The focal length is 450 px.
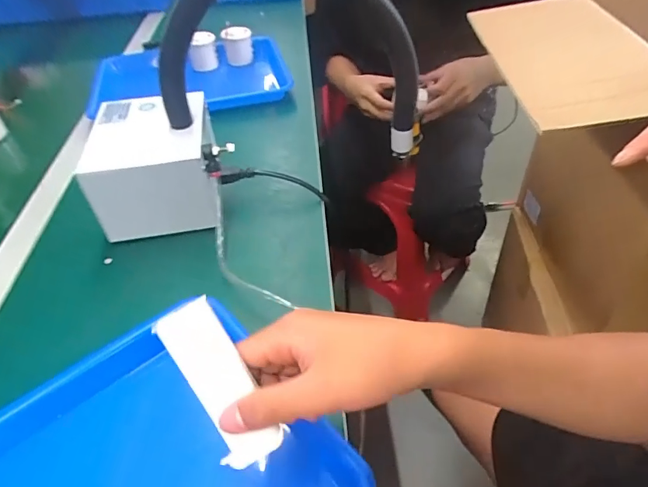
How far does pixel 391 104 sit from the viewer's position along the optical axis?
0.82 metres

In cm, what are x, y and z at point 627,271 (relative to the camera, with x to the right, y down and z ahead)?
(44.1, 4.0, 64.4)

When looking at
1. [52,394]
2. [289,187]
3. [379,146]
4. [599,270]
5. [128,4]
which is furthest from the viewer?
[128,4]

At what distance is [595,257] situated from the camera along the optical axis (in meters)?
0.68

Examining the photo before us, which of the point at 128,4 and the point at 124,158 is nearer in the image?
the point at 124,158

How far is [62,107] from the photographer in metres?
1.30

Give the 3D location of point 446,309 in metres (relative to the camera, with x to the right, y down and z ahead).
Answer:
(0.359, 0.194, 1.314)

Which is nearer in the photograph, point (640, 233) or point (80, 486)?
point (80, 486)

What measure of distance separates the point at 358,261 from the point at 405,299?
0.16m

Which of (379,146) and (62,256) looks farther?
(379,146)

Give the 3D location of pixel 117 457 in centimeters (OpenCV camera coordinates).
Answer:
(-18.5, 19.1, 41.2)

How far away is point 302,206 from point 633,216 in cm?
45.0

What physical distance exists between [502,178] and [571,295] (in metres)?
0.72

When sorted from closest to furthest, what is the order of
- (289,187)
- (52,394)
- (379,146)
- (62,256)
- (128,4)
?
(52,394)
(62,256)
(289,187)
(379,146)
(128,4)

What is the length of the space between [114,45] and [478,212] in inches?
45.73

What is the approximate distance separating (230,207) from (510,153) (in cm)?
100.4

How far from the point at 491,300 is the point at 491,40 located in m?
0.54

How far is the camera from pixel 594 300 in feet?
2.26

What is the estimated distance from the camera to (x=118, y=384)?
41.6 centimetres

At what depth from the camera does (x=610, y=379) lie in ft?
1.00

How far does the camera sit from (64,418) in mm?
395

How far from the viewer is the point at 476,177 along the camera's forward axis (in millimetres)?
908

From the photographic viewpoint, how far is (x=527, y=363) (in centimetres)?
29.5
